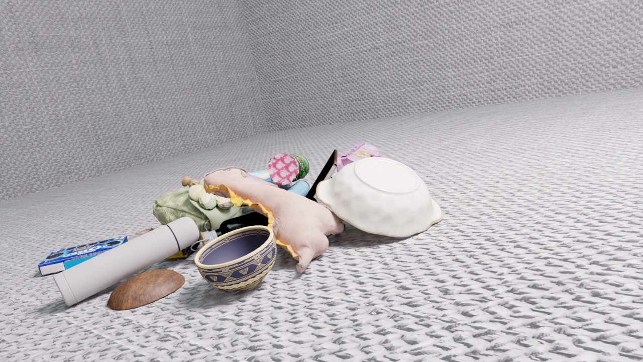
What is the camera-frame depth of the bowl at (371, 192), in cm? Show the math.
Edges: (318, 200), (435, 200)
Real span parallel to the image plane ≈ 19.5 cm
Apparent span = 435 − 318 = 117 px
Focal length ≈ 460 px
Depth = focal length × real span / apparent span = 460 × 19.5 / 117 = 76.7 cm
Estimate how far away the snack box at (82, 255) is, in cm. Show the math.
Edges: (38, 268), (127, 238)
Real span parallel to the image plane ≈ 18.8 cm
Apparent span = √((127 − 38)² + (268 − 238)²) = 94 px
Depth = focal length × real span / apparent span = 460 × 18.8 / 94 = 92.0 cm
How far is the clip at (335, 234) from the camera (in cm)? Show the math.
Edges: (327, 237), (345, 223)
Real span parallel to the image plane ≈ 4.0 cm
Apparent span = √((345 − 327)² + (237 − 223)²) = 23 px
Depth = focal length × real span / apparent span = 460 × 4.0 / 23 = 80.0 cm
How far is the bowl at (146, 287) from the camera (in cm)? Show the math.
Edges: (107, 305), (181, 274)
Real span parallel to the image plane ≈ 12.1 cm
Apparent span = √((181 − 107)² + (305 − 274)²) = 80 px
Depth = focal length × real span / apparent span = 460 × 12.1 / 80 = 69.6 cm
